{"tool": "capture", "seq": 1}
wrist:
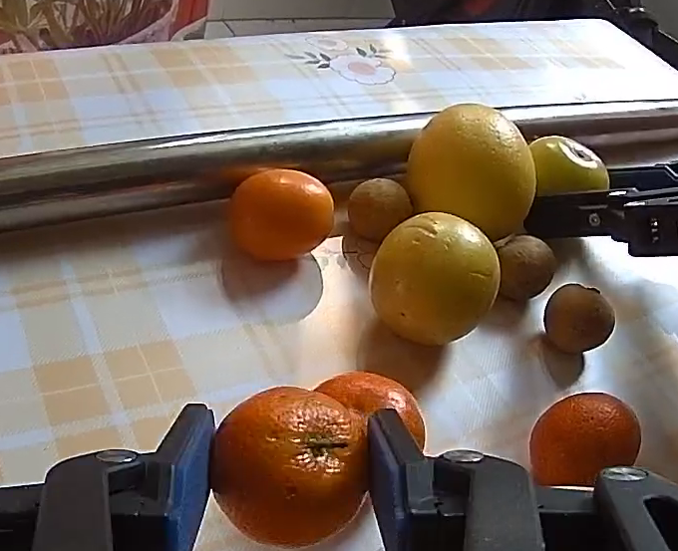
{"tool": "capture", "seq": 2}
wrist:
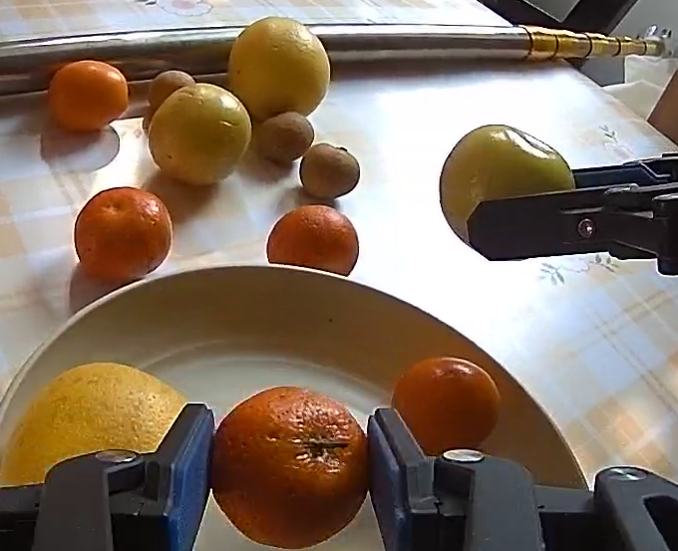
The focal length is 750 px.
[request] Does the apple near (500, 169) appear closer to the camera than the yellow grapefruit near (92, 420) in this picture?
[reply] No
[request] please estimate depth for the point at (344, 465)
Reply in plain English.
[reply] Looks like 135 mm.
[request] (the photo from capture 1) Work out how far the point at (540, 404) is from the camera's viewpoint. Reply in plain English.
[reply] Close to 268 mm.
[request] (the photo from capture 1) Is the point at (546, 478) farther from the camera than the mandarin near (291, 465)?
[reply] Yes
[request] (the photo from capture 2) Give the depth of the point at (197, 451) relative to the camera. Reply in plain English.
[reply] Its depth is about 126 mm.
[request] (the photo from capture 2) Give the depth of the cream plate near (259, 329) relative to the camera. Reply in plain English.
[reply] 272 mm.
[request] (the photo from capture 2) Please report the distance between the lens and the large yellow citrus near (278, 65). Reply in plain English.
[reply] Its depth is about 367 mm.
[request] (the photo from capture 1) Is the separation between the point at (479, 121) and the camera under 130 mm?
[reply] No
